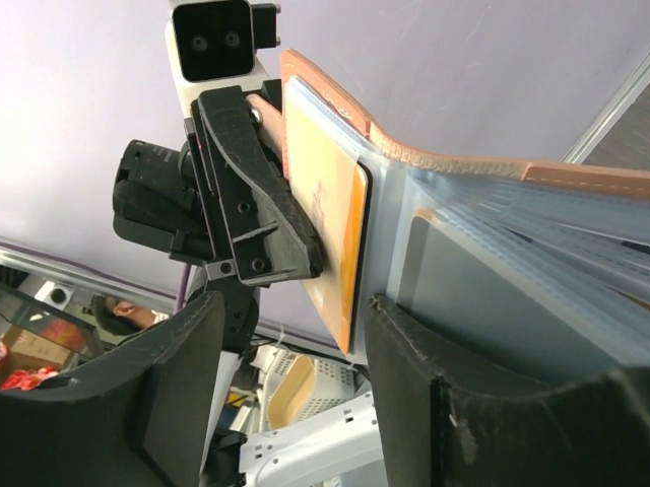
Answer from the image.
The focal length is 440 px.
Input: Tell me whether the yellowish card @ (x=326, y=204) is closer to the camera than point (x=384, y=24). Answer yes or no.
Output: Yes
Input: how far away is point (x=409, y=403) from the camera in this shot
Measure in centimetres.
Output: 9.2
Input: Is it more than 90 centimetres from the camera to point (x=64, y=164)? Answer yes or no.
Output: No
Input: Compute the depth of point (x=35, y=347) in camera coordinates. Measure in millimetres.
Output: 3596
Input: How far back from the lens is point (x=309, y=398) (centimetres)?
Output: 82.3
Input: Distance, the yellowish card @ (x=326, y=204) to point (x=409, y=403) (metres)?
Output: 0.073
